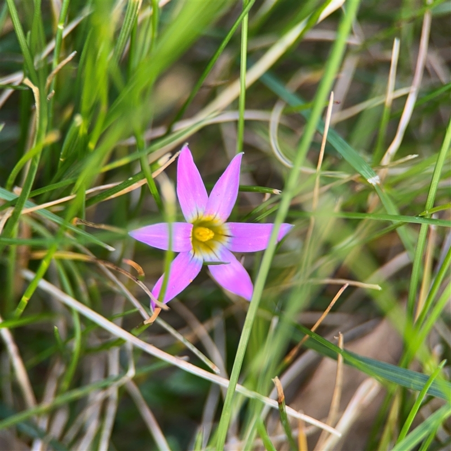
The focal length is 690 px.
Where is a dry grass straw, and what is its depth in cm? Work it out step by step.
Position in the image: (157, 350)
Endpoints: (21, 272), (335, 432)
Span in the image = √((335 - 21)² + (432 - 272)²) = 352 px
Physical span ≈ 4.6 cm
Depth = focal length · physical span / span in the image = 690 · 4.6 / 352 = 9.0 cm
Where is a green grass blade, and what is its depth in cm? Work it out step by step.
Position in the image: (331, 133)
Endpoints: (263, 74), (376, 180)
Span in the image = √((376 - 263)² + (180 - 74)²) = 155 px
Physical span ≈ 2.1 cm
Depth = focal length · physical span / span in the image = 690 · 2.1 / 155 = 9.3 cm
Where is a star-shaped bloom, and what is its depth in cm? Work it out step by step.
Position in the image: (207, 232)
Endpoints: (186, 145), (221, 285)
Span in the image = √((221 - 186)² + (285 - 145)²) = 144 px
Physical span ≈ 1.8 cm
Depth = focal length · physical span / span in the image = 690 · 1.8 / 144 = 8.6 cm
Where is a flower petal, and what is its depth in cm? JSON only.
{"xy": [190, 187], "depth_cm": 8.5}
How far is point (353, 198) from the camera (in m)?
0.102
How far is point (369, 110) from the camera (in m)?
0.111
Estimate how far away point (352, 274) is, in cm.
11.4
